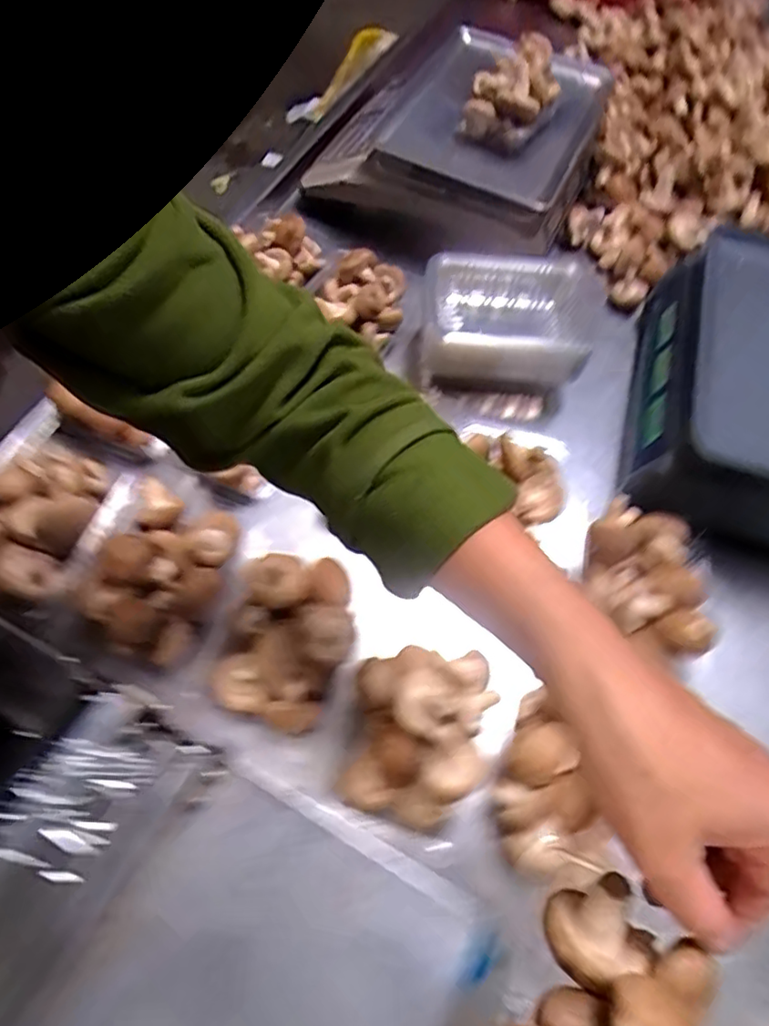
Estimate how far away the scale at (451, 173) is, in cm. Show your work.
Edge pixels: (351, 117), (580, 189)
Physical size ≈ 31.9 cm
Size in the image = √((580 − 351)² + (189 − 117)²) = 240 px
Focal length ≈ 610 px
Distance = focal length × physical size ÷ size in the image = 610 × 31.9 ÷ 240 = 81.1 cm
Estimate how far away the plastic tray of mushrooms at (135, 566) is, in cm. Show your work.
Edge pixels: (155, 478), (76, 653)
Physical size ≈ 17.8 cm
Size in the image = √((155 − 76)² + (653 − 478)²) = 192 px
Distance = focal length × physical size ÷ size in the image = 610 × 17.8 ÷ 192 = 56.6 cm
